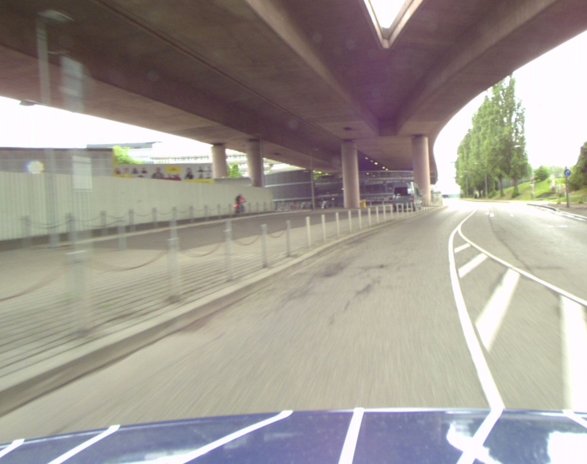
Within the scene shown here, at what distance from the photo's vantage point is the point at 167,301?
6667 millimetres

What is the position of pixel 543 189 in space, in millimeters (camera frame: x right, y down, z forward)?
(39789, -6628, 58747)

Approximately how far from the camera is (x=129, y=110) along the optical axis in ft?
116

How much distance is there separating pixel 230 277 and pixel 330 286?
2.10 meters

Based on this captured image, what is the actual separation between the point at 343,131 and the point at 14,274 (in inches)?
1612

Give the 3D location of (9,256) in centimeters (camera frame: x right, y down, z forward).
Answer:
(-754, 60, 1270)

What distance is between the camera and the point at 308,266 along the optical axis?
1004cm

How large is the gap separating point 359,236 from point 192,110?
26413 millimetres

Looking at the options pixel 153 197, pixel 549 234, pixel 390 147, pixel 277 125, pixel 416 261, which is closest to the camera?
pixel 416 261

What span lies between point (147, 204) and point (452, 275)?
19935 mm

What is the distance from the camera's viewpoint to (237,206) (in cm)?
2944

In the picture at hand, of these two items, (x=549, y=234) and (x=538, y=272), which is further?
(x=549, y=234)

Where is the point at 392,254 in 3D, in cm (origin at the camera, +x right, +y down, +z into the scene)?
(276, 62, 1079)

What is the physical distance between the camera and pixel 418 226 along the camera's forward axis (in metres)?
19.0

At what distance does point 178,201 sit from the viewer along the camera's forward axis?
27.3 metres

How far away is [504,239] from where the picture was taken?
12.4 m

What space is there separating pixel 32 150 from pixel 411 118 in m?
31.4

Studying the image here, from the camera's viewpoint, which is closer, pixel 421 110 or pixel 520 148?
pixel 421 110

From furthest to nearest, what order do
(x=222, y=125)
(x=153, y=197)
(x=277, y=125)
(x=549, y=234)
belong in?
(x=277, y=125) → (x=222, y=125) → (x=153, y=197) → (x=549, y=234)

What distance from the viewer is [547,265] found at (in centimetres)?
816

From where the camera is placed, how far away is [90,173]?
24778 mm

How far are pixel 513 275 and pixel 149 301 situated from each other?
6439mm

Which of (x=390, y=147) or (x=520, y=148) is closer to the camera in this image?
(x=390, y=147)
